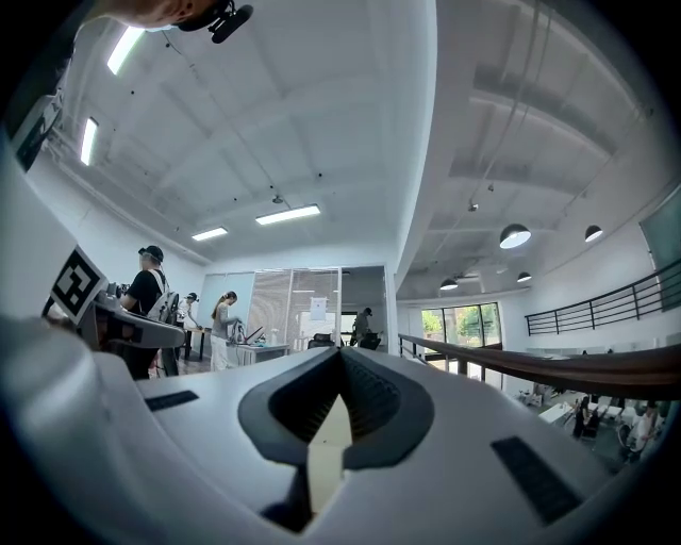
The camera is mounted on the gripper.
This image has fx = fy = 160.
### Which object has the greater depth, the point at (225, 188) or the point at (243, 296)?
The point at (243, 296).

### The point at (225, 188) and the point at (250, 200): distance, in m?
Approx. 0.62 metres.

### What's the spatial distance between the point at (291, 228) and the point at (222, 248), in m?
Approx. 2.40 metres.

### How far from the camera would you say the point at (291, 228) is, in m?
Approx. 3.86 metres.

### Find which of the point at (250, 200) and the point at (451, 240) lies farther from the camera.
The point at (451, 240).

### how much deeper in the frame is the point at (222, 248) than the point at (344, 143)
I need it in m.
Approx. 2.10 metres.

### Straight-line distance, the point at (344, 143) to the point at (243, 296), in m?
Approx. 3.84 metres.

